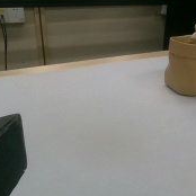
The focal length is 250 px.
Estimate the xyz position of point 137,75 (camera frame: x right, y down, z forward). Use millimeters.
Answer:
(71, -38, 429)

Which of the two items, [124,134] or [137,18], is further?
[137,18]

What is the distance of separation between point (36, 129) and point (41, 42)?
1303mm

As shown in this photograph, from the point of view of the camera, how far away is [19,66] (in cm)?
150.8

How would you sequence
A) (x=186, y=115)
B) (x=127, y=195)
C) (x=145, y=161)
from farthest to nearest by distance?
(x=186, y=115) → (x=145, y=161) → (x=127, y=195)

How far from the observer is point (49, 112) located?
1.041ft

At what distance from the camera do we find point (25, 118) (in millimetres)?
302

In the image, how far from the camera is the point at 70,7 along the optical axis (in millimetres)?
1441

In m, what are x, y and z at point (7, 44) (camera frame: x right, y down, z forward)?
(-0.508, -0.300, 1.431)

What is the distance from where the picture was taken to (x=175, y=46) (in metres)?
0.341

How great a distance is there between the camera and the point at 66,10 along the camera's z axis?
1491 mm

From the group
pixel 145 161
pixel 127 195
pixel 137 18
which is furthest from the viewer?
pixel 137 18

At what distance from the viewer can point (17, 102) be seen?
1.119ft

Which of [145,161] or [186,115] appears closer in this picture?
[145,161]

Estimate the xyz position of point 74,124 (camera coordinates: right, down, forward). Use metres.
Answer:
(-0.027, 0.032, 0.291)

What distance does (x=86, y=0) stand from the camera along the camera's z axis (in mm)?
1417

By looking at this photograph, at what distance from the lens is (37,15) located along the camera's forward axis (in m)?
1.428

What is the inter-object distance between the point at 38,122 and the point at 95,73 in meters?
0.174

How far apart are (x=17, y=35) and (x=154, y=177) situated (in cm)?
138.8

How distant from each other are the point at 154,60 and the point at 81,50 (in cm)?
116.2

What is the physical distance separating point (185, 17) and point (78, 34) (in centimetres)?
65.4

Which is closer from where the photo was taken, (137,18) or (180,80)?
(180,80)

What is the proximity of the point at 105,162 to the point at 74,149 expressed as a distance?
0.037 metres
